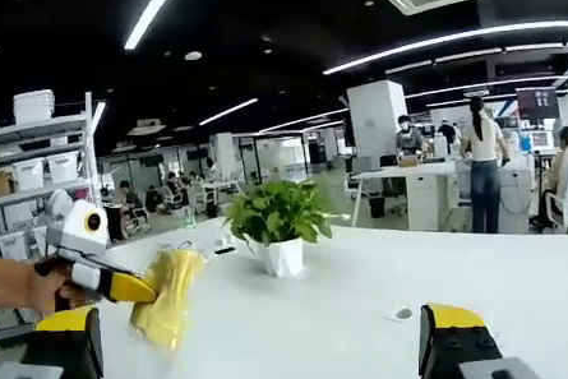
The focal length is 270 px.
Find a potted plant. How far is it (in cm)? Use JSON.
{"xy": [280, 213], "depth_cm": 82.5}
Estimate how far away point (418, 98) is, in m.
5.08
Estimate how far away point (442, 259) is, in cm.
72.1
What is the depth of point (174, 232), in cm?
178.5
